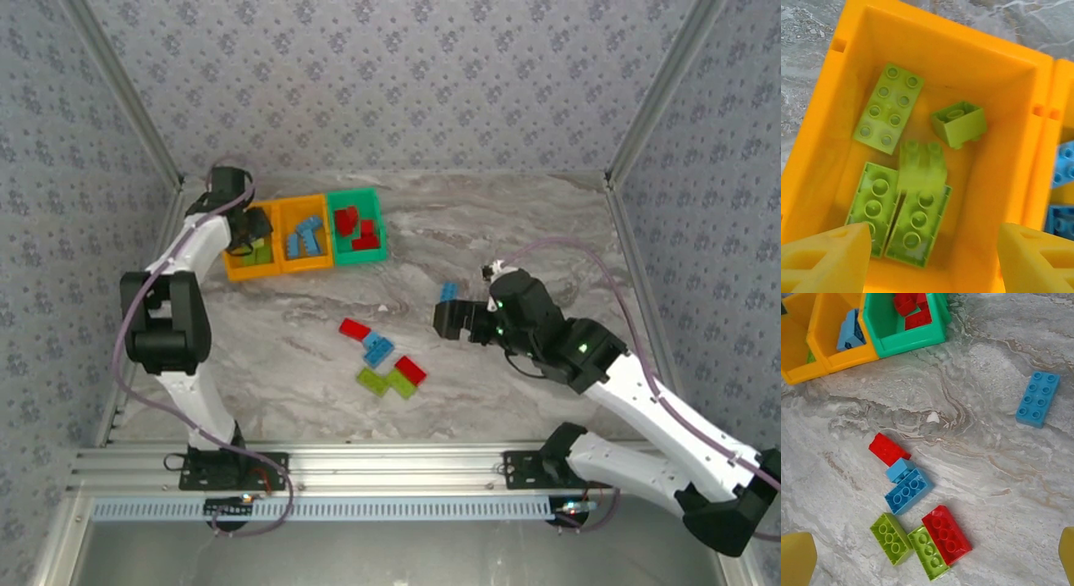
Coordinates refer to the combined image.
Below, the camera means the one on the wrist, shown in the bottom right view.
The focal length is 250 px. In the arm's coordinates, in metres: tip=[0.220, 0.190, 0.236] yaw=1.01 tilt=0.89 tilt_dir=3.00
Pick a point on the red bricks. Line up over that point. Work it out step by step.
Red bricks: pixel (919, 319)
Spot straight below the gripper: (1026, 537)
Gap right in the picture ≈ -0.116 m
Gap up in the picture ≈ 0.338 m
Picture right, in the arm's axes = (cos(yaw), sin(yaw)) = (cos(1.01), sin(1.01)) = (0.532, 0.847)
Picture up, in the arm's axes = (-sin(yaw), cos(yaw)) = (-0.847, 0.532)
Move = gap right × picture right + gap up × picture up = -0.116 × (0.532, 0.847) + 0.338 × (-0.847, 0.532) = (-0.348, 0.082) m
Goal = tip + move = (0.220, 0.190) + (-0.348, 0.082) = (-0.128, 0.272) m
Distance to move = √((-0.348)² + 0.082²) = 0.358 m
Lined up before the move (within 0.02 m)? 0.358 ≥ 0.02, so no
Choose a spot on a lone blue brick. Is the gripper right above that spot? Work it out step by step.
Lone blue brick: pixel (1038, 398)
Spot straight below the gripper: (1026, 537)
Gap right in the picture ≈ 0.038 m
Gap up in the picture ≈ 0.155 m
Picture right, in the arm's axes = (cos(yaw), sin(yaw)) = (cos(1.01), sin(1.01)) = (0.532, 0.847)
Picture up, in the arm's axes = (-sin(yaw), cos(yaw)) = (-0.847, 0.532)
Move = gap right × picture right + gap up × picture up = 0.038 × (0.532, 0.847) + 0.155 × (-0.847, 0.532) = (-0.111, 0.115) m
Goal = tip + move = (0.220, 0.190) + (-0.111, 0.115) = (0.109, 0.305) m
Distance to move = √((-0.111)² + 0.115²) = 0.160 m
Lined up (within 0.02 m)? 0.160 ≥ 0.02, so no
